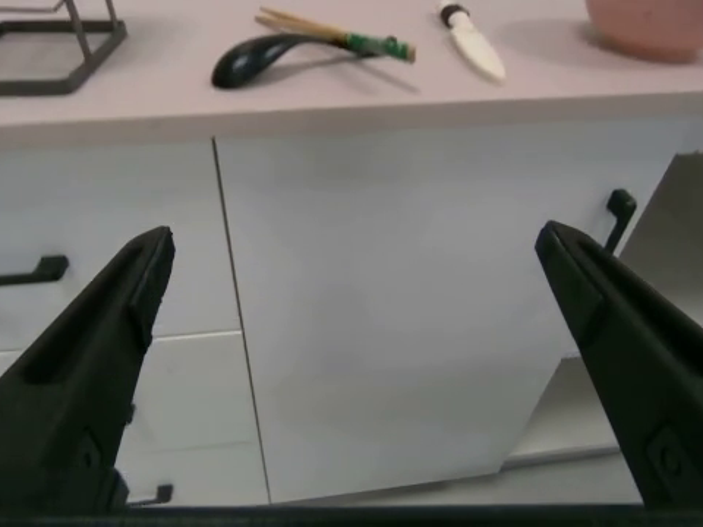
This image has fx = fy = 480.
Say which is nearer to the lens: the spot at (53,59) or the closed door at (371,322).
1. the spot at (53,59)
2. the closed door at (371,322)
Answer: 1
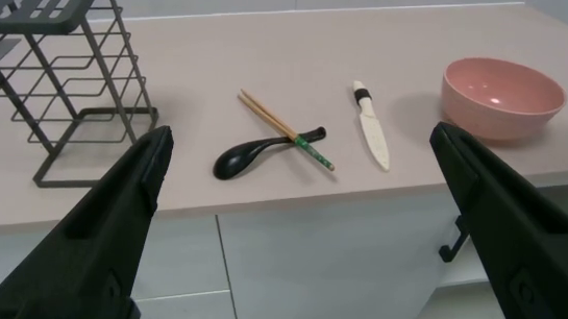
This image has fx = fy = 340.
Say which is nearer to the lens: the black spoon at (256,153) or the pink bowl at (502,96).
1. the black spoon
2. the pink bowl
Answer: 1
